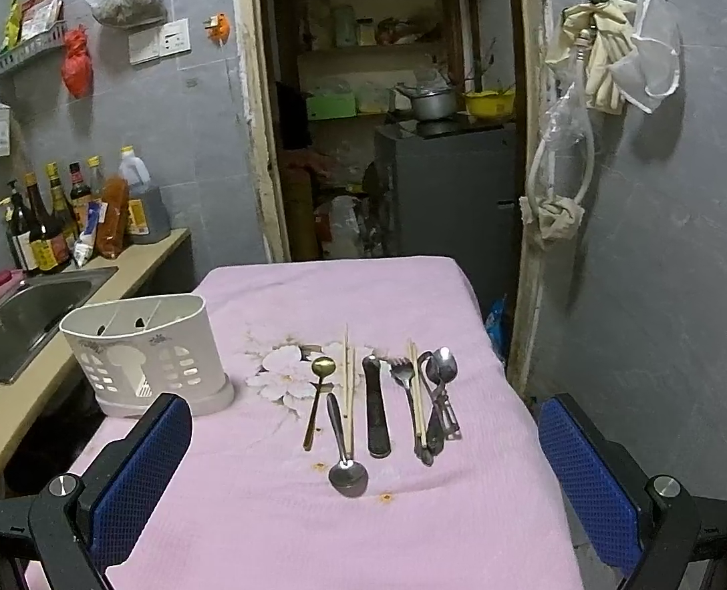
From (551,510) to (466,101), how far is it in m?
1.433

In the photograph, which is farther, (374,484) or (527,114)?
(527,114)

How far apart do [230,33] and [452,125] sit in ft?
2.834

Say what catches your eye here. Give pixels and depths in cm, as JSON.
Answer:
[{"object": "steel sink", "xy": [24, 316], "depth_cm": 76.7}, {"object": "steel spoon", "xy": [344, 457], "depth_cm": 36.6}, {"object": "pink tablecloth", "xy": [346, 549], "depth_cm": 28.2}, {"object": "fork", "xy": [407, 397], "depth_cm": 43.4}, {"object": "dark knife", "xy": [377, 410], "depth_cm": 42.1}, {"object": "gold spoon", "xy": [317, 397], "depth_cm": 44.5}]

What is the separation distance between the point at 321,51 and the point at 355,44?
18.3cm

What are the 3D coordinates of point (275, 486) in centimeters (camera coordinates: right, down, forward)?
(-8.0, 17.6, 34.2)

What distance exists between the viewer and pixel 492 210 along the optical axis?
1.398 meters

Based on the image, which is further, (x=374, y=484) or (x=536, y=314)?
(x=536, y=314)

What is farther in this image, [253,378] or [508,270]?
[508,270]

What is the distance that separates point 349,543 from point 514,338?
3.612 feet

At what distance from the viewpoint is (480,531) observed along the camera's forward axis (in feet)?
0.934

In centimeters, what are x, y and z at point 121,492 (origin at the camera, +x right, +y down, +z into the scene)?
(-5.1, 4.2, 6.8)

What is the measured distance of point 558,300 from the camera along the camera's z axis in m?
1.130

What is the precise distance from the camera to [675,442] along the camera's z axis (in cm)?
60.7

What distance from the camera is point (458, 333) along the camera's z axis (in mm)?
543

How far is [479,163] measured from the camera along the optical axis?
1.316 metres

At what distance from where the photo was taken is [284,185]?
112.1 cm

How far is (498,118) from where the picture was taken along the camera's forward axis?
1.340 metres
